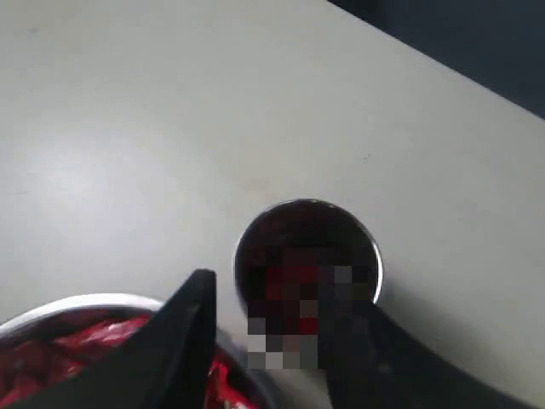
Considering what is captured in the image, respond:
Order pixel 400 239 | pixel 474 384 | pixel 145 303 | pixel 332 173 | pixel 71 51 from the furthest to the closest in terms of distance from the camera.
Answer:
pixel 71 51 → pixel 332 173 → pixel 400 239 → pixel 145 303 → pixel 474 384

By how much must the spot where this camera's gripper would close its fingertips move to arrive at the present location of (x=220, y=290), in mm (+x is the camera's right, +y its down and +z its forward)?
(-30, 32, 139)

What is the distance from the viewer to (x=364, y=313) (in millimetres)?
90

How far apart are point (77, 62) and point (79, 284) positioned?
197 millimetres

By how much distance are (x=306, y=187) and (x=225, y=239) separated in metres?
0.063

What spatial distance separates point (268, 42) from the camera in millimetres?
345

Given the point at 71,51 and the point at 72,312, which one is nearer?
the point at 72,312

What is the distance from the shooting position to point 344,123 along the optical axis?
29.9 cm

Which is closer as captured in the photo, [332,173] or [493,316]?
[493,316]

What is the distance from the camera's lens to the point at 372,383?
0.068 metres

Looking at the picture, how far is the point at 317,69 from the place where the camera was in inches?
12.79

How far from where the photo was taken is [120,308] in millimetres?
227

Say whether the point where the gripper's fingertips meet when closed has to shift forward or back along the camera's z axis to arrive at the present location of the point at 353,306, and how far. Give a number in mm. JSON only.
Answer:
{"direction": "back", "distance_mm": 27}

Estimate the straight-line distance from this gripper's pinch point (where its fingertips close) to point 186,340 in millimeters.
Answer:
42

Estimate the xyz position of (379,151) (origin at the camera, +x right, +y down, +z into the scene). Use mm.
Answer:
(73, -24, 285)

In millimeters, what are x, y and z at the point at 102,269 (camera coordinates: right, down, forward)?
(-110, 54, 276)

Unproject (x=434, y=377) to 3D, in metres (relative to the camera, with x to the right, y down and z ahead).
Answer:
(0.026, 0.030, 0.067)

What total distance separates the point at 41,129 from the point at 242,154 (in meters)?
0.168

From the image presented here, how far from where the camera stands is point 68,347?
0.235 metres

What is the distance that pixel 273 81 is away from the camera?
32.6cm

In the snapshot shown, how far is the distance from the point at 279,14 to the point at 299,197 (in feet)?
0.566

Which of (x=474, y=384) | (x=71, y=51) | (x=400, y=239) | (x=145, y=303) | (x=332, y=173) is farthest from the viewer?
(x=71, y=51)

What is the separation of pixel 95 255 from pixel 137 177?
6.0cm

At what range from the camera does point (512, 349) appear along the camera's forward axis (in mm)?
223

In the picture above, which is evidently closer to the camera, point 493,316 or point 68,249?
point 493,316

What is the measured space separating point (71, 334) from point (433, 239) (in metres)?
0.217

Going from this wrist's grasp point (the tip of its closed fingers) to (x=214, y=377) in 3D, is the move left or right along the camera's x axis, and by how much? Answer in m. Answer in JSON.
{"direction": "left", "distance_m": 0.029}
